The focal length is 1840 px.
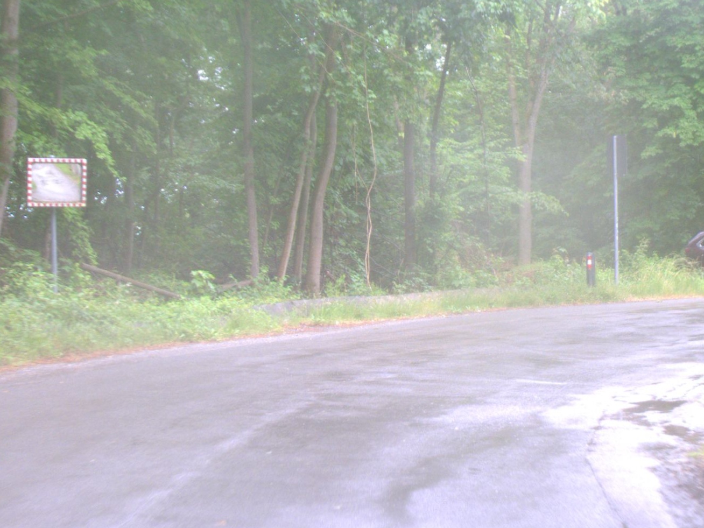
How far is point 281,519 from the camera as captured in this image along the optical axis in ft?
32.3

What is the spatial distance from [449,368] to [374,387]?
7.92 feet

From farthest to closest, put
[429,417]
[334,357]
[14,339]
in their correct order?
[334,357], [14,339], [429,417]

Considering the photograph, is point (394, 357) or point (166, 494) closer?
point (166, 494)

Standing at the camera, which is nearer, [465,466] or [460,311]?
[465,466]

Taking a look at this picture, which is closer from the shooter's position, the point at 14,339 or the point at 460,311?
the point at 14,339

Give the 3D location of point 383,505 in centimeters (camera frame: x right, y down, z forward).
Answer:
(18, 137, 1052)

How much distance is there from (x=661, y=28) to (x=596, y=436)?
5087 centimetres

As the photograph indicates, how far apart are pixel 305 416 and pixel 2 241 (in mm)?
17146

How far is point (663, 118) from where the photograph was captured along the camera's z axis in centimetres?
6471

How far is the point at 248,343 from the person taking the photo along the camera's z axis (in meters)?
24.4

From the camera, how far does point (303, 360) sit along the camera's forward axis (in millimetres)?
21460

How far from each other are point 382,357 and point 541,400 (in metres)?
4.35

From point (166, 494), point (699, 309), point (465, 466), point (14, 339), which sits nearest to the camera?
point (166, 494)

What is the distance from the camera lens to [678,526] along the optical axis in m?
10.1

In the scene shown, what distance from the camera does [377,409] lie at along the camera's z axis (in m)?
16.6

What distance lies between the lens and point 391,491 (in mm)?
11120

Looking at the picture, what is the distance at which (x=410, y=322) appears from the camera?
29.4 m

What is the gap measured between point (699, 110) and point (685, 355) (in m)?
37.5

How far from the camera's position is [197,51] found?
1668 inches

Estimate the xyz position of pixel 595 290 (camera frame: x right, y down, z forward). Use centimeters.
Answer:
(488, 53, 3703)

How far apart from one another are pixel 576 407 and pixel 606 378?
11.2ft

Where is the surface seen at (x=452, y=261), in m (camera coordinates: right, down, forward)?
(2.37, -0.05, 43.35)
